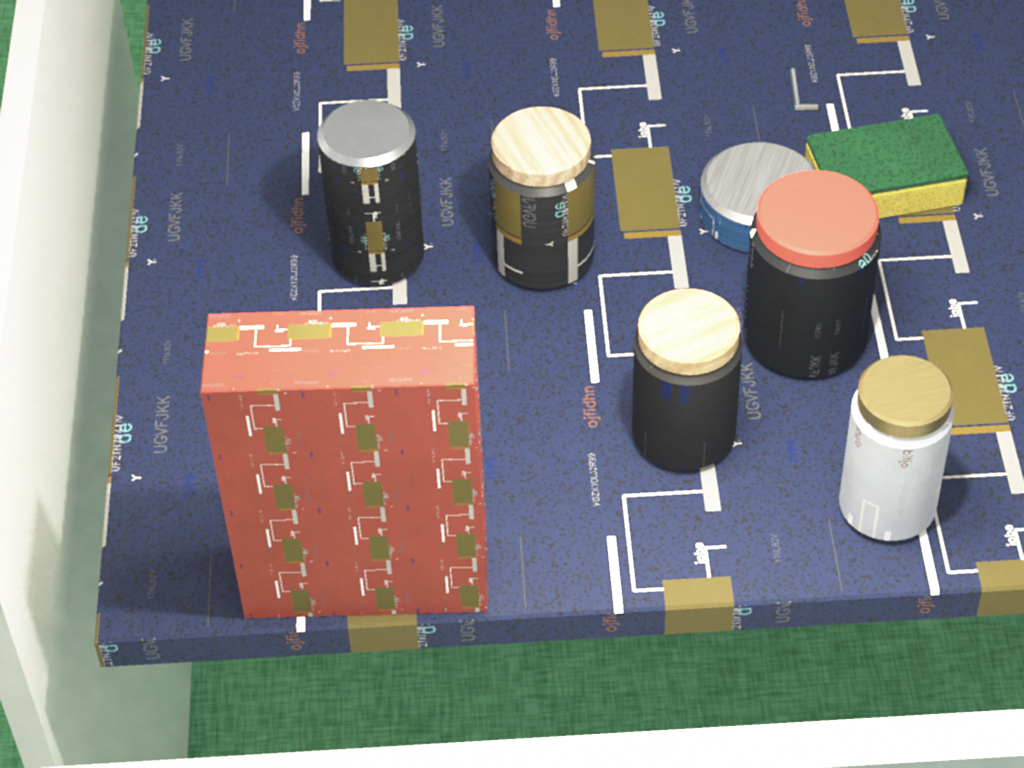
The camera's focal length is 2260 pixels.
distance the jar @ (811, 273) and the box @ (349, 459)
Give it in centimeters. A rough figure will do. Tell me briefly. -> Looks like 34 cm.
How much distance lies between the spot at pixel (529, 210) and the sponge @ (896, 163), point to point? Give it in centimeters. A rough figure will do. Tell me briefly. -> Best guess: 28 cm.
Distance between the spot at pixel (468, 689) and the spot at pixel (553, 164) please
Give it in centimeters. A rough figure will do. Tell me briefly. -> approx 79 cm
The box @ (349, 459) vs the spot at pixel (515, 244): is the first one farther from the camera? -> No
